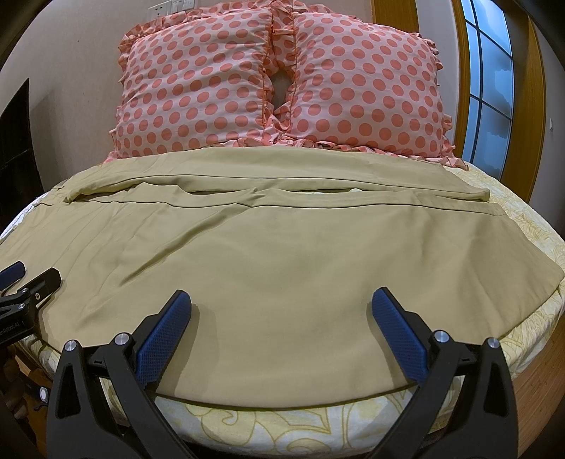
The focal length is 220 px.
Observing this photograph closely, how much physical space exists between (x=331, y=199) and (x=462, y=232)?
0.460ft

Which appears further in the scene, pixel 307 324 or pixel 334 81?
pixel 334 81

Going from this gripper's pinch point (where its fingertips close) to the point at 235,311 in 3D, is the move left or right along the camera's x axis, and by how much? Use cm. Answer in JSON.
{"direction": "left", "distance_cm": 2.6}

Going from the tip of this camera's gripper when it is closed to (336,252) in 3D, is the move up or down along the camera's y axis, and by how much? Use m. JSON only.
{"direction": "up", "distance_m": 0.021}

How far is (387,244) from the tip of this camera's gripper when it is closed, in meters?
0.080

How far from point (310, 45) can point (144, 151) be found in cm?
46.1

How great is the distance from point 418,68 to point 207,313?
582mm

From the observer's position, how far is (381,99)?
1.137 ft

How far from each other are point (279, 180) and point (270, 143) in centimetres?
19.0

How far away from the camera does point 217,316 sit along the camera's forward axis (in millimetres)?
104

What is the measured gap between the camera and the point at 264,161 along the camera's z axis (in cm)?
27.6

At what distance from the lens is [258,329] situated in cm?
9.8

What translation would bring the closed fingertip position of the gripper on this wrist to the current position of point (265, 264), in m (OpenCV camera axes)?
(-0.011, -0.014, 0.009)

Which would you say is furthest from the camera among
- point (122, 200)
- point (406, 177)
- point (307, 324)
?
point (406, 177)

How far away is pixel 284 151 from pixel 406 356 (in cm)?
28.4

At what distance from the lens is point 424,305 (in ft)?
0.327

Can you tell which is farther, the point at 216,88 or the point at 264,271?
the point at 216,88

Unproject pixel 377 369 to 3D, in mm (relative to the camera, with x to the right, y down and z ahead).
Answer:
(44, 64, 77)

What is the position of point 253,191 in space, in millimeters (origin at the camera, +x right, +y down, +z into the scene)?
(-28, -37, 211)

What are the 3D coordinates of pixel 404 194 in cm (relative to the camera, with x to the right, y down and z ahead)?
(13.1, -3.8, 20.4)

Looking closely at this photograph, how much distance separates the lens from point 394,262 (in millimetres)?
128

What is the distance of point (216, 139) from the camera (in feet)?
1.357

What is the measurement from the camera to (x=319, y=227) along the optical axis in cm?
17.0

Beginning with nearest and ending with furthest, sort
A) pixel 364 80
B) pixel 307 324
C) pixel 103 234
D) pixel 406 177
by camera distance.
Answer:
pixel 307 324
pixel 103 234
pixel 406 177
pixel 364 80

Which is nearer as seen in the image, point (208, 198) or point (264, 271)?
point (264, 271)

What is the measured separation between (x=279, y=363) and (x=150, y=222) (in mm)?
161

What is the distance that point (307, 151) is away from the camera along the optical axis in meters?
0.291
